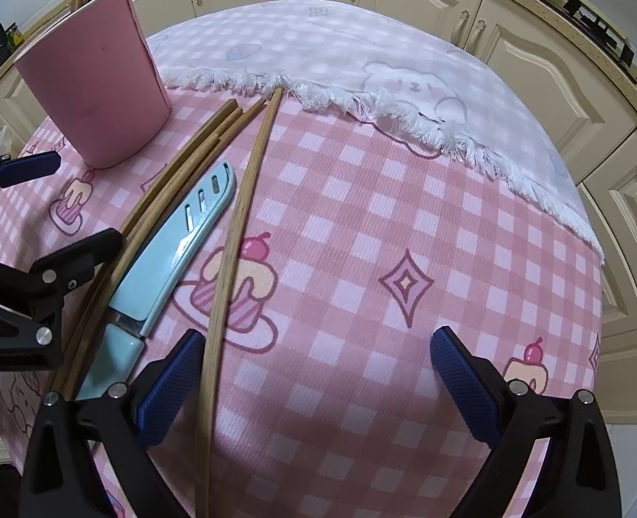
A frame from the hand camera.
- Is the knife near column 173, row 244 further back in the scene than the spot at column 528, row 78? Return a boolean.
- False
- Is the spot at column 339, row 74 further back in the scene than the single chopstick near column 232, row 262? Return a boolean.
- True
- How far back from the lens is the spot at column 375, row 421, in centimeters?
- 10.2cm.
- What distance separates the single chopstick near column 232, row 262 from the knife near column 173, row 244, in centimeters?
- 3.2cm.
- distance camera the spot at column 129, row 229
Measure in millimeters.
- 124mm.
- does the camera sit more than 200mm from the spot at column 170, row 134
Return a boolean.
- False
